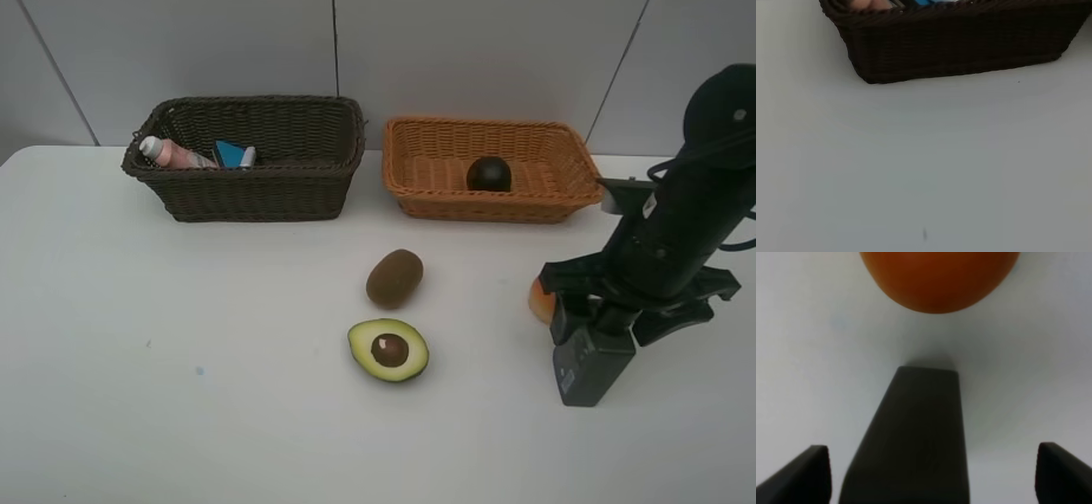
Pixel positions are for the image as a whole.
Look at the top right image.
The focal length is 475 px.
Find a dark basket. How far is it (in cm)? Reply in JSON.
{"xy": [958, 42], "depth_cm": 43.2}
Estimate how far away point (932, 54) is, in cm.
44.2
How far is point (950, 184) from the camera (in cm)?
41.7
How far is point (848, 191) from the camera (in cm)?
41.3
